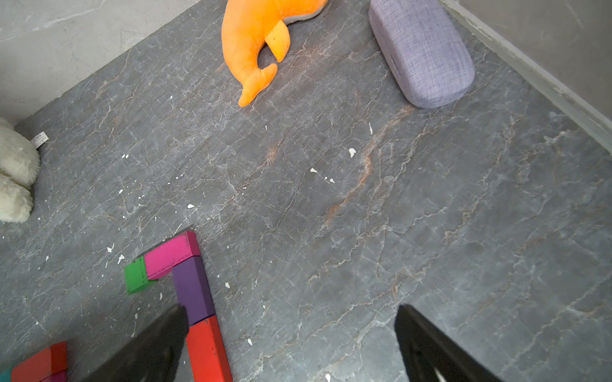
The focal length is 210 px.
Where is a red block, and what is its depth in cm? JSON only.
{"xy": [205, 341], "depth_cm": 21.0}
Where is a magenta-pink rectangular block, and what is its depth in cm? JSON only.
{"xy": [179, 248], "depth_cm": 24.2}
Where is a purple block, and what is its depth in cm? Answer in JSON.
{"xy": [192, 288], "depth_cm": 22.6}
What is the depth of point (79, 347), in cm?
25.6
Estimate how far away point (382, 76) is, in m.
0.26
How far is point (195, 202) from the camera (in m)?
0.27
